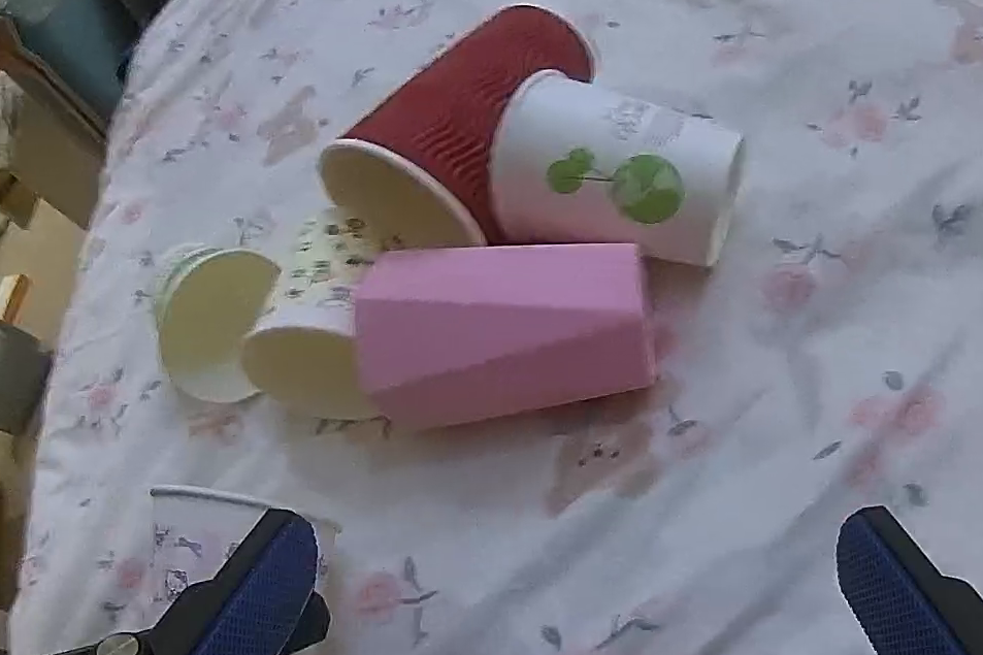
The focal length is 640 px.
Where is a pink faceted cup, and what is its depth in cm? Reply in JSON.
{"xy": [504, 334], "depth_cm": 19.9}
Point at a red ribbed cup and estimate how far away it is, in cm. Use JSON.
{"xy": [458, 133], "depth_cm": 22.8}
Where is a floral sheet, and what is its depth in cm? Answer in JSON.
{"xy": [963, 288], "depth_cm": 20.0}
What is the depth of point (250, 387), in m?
0.27
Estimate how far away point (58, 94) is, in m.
0.45
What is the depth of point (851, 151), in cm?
24.4
